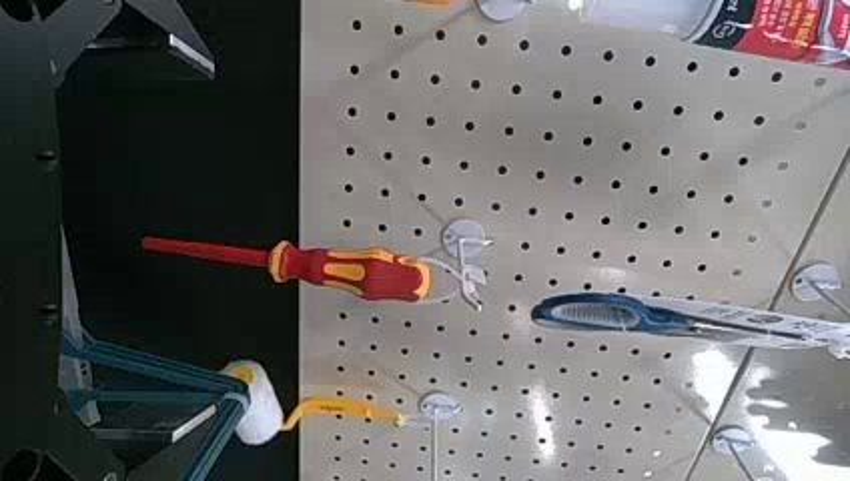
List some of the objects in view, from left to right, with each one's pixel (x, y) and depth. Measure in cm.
1. yellow hook tool: [311, 405]; 39.5 cm
2. red and yellow screwdriver: [367, 273]; 27.1 cm
3. metal pegboard hook: [438, 405]; 41.2 cm
4. metal pegboard hook: [464, 239]; 34.6 cm
5. blue handled tool: [598, 311]; 25.9 cm
6. metal pegboard hook: [732, 441]; 41.2 cm
7. metal pegboard hook: [816, 281]; 34.5 cm

